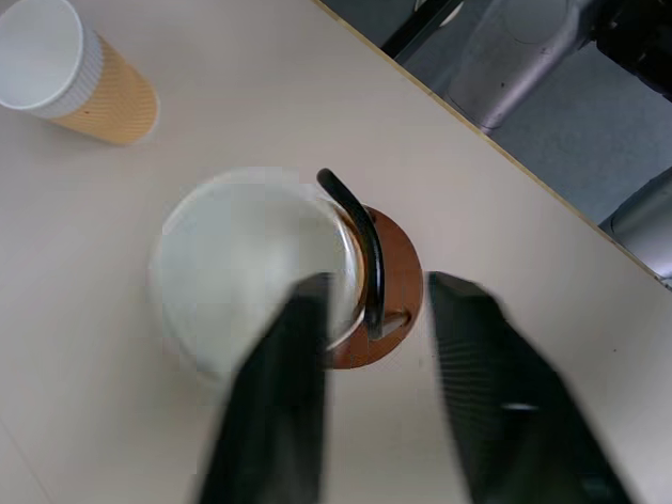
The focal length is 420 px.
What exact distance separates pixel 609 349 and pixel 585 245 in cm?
6.3

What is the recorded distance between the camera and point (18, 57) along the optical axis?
23.9cm

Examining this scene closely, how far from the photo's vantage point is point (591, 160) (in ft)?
2.967

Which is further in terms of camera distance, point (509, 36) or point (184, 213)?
point (509, 36)

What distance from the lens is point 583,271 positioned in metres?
0.251

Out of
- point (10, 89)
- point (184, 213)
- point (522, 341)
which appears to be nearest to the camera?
point (522, 341)

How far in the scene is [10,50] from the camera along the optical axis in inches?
9.43

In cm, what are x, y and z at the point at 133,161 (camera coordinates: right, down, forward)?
(-15.5, -6.9, 31.9)

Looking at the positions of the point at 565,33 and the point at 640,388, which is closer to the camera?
the point at 640,388

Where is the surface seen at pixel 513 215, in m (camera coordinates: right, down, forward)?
(0.110, -0.023, 0.261)

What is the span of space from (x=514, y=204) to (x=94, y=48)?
264mm

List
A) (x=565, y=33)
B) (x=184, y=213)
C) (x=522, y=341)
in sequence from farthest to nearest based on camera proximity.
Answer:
(x=565, y=33)
(x=184, y=213)
(x=522, y=341)

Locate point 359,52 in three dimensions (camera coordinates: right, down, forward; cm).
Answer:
(1.6, -13.6, 28.6)

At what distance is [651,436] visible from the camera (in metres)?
0.241

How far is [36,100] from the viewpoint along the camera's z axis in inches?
9.28

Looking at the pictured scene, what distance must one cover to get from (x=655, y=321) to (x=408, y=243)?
0.149 m

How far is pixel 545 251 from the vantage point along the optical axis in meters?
0.256

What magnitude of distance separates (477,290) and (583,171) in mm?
982

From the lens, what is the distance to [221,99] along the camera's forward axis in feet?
0.998

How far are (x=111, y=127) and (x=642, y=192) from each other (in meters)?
0.585

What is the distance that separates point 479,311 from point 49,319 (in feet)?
1.161

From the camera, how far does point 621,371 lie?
0.244 m

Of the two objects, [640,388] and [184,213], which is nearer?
[184,213]
